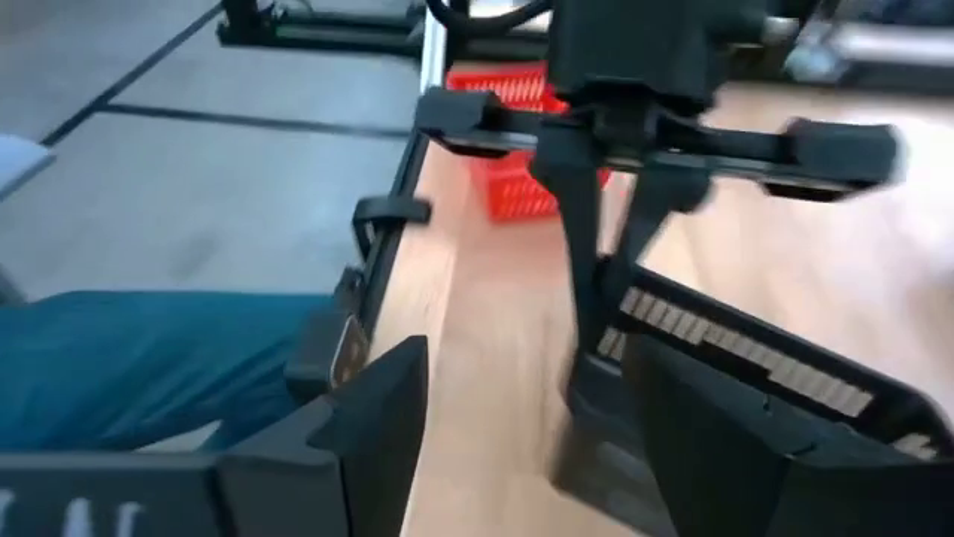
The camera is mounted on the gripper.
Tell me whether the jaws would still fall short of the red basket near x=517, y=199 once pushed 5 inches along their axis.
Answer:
yes
